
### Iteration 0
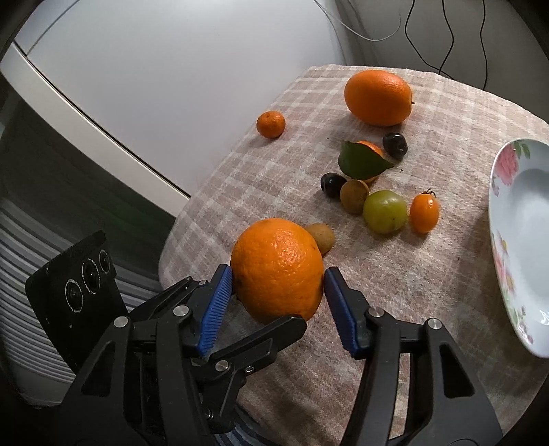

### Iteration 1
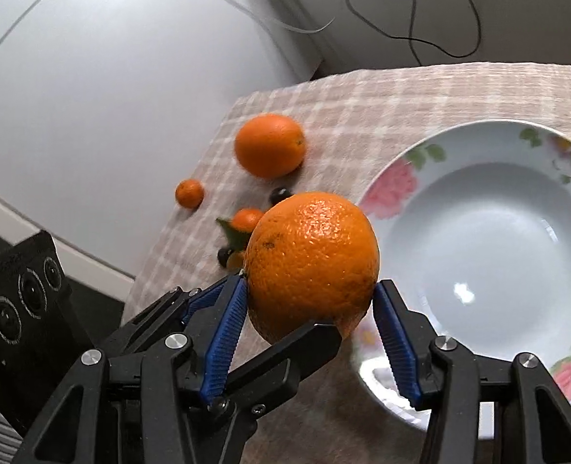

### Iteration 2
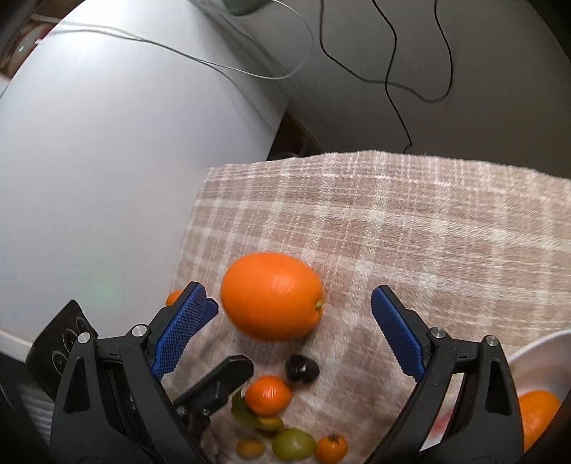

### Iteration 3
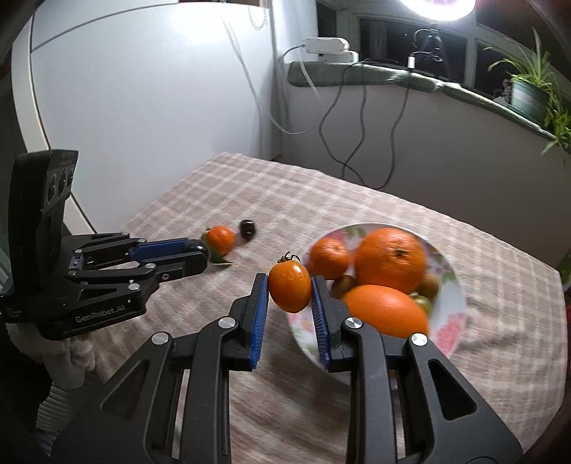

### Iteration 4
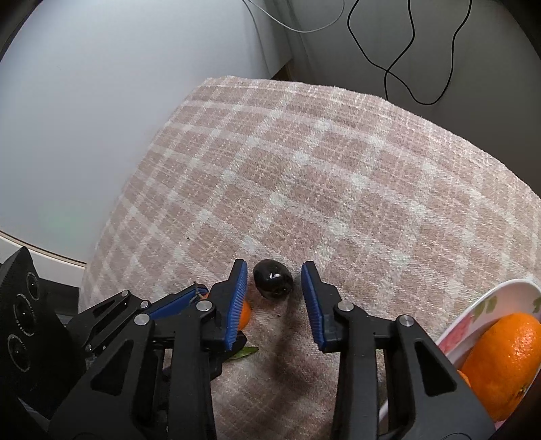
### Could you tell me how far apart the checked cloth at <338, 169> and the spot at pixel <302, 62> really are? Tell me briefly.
Approximately 44.6 centimetres.

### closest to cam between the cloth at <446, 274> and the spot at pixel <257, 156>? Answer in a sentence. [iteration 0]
The cloth at <446, 274> is closer to the camera.

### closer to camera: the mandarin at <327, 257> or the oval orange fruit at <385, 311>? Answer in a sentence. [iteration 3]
Pretty sure it's the oval orange fruit.

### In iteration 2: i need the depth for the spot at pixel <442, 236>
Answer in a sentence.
It's 12.2 centimetres away.

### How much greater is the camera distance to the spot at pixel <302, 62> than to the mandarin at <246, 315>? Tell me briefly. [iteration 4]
30.2 centimetres more distance.

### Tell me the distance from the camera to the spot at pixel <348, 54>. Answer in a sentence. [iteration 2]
It's 28.3 centimetres away.

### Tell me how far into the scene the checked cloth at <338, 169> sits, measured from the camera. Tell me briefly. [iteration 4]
Close to 14.6 centimetres.

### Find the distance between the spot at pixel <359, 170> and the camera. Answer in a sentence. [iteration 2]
That's 17.4 centimetres.

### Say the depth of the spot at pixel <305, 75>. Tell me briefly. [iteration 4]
Approximately 45.6 centimetres.

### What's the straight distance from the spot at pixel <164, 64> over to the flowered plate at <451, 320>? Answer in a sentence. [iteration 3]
The distance is about 58.3 centimetres.

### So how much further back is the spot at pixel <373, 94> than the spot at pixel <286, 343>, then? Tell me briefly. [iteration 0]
About 6.4 centimetres further away.

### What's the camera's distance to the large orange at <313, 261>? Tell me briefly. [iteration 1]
11.0 centimetres, roughly.

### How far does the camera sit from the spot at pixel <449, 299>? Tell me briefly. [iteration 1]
Estimated at 14.9 centimetres.

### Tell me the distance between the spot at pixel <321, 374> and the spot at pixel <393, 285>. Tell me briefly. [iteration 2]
roughly 8.6 centimetres

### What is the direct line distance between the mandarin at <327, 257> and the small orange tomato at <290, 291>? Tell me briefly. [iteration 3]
Roughly 8.4 centimetres.

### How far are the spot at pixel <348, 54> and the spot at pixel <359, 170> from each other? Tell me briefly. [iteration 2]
~27.5 centimetres

